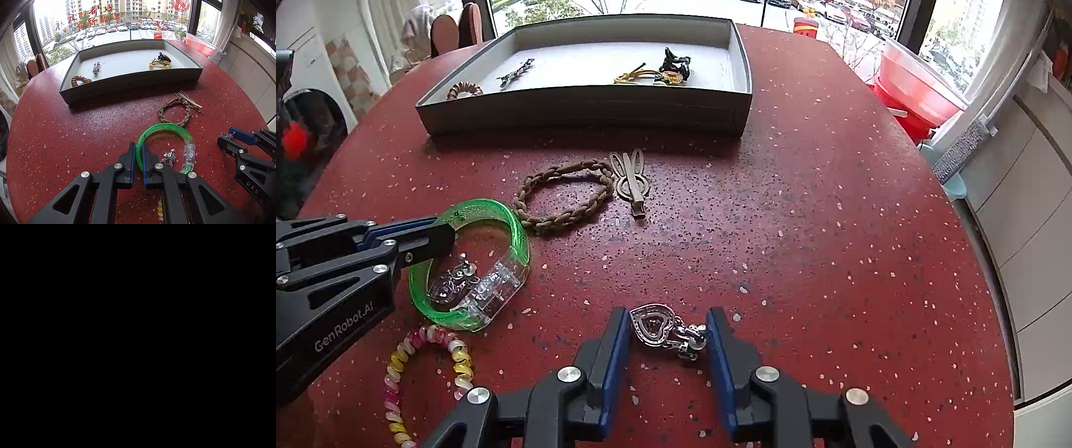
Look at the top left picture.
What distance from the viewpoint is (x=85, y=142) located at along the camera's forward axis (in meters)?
0.133

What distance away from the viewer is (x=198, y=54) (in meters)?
0.327

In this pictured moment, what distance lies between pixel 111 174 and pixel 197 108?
16.8 cm

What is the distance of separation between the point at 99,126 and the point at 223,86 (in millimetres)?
317

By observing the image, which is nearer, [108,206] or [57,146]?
[108,206]

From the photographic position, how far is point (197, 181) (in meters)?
0.056

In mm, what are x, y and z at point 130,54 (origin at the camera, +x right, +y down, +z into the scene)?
(-25, -189, 276)

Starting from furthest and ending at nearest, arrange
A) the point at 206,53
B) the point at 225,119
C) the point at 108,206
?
1. the point at 206,53
2. the point at 225,119
3. the point at 108,206

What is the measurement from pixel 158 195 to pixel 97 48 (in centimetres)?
38.2

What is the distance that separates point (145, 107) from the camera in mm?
168

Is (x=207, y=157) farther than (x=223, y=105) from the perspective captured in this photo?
No

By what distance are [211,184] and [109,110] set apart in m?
0.189

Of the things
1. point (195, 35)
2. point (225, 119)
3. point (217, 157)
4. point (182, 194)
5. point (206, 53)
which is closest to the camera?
point (182, 194)

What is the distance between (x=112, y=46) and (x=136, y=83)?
0.680 ft

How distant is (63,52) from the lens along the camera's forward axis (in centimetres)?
283.6

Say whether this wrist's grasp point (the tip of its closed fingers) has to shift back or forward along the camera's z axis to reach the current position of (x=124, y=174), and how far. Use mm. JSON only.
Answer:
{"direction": "back", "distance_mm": 57}

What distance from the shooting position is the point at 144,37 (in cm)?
307.8

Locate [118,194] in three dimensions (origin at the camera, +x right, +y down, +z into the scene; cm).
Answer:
(-2.4, 8.9, 9.8)

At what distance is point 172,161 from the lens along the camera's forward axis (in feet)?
0.395

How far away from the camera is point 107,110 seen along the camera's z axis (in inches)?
6.47

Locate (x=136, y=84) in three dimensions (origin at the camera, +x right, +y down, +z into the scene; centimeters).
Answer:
(-0.5, -5.8, 18.0)

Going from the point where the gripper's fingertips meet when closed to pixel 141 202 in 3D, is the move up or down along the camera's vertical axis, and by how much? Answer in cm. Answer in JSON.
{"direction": "down", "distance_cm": 6.2}

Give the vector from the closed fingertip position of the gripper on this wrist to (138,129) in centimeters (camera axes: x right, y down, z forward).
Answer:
(-0.1, -1.9, 1.6)

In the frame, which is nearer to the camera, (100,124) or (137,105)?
(100,124)

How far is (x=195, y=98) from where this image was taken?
0.596ft

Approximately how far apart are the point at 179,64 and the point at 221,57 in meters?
1.299

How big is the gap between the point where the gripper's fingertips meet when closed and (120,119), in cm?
4.9
